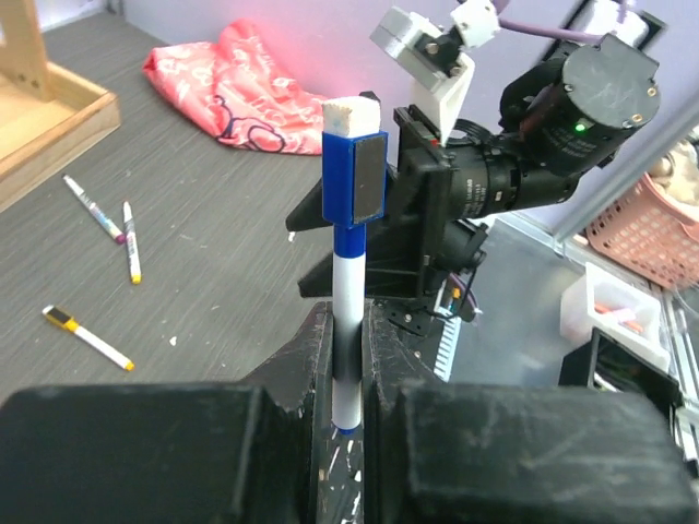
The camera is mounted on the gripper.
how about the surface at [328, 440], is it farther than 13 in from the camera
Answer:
yes
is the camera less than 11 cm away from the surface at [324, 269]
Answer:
no
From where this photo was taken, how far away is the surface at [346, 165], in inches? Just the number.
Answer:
3.9
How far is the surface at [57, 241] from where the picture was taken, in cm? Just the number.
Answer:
50.7
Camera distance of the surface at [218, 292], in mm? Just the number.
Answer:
542
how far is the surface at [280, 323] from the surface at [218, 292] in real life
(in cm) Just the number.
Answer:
8.7
